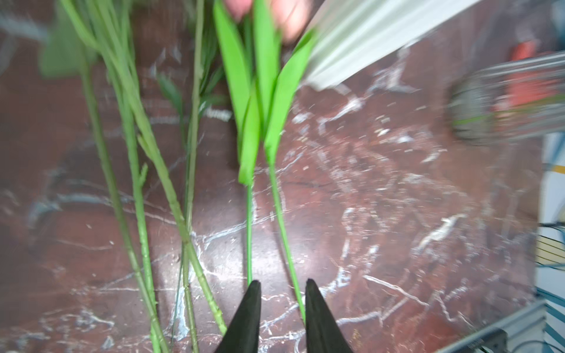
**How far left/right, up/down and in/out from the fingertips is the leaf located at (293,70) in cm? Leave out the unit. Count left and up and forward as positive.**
[-0.9, 8.7, 12.2]

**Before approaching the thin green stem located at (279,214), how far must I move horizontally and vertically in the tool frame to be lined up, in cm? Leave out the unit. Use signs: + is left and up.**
[0.2, -3.5]

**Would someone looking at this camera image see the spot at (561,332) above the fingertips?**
no

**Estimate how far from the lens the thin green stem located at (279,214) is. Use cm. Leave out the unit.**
20.0

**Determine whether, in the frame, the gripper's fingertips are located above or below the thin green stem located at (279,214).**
below

